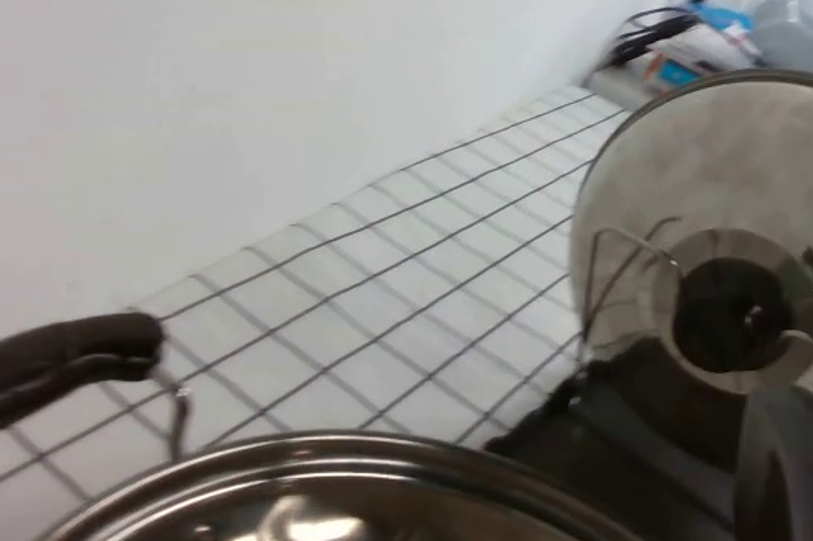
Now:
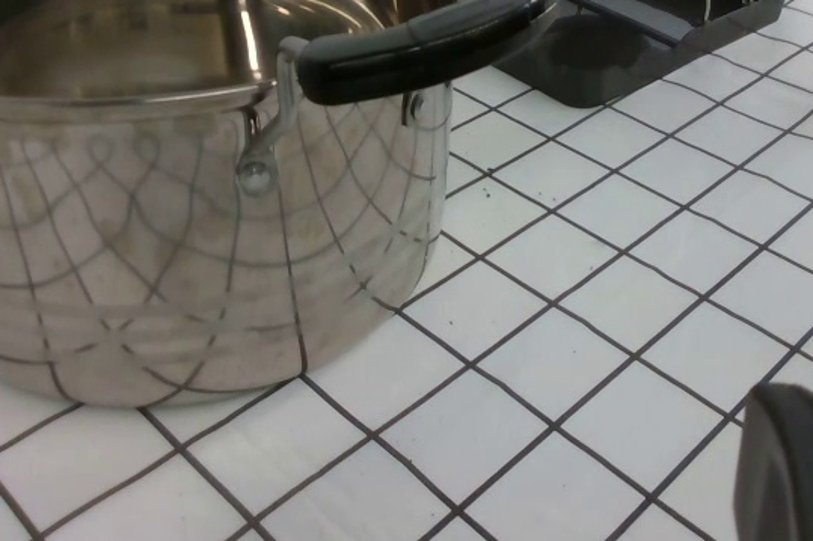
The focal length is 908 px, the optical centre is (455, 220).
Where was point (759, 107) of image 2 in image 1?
out of view
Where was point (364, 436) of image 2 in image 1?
out of view
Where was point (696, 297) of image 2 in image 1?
out of view
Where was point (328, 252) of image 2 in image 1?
out of view
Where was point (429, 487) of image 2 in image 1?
out of view
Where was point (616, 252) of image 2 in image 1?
out of view
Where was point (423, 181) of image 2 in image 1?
out of view
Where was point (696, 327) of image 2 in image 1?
out of view
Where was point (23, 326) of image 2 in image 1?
out of view
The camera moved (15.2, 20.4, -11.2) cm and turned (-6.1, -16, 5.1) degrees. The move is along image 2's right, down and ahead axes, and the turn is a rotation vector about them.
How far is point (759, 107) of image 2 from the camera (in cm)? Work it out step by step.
Same point in image 1: out of view, so can't triangulate
Depth by eye: about 54.7 cm
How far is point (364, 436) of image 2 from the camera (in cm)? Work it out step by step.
Same point in image 1: out of view, so can't triangulate
Depth by eye: about 32.5 cm
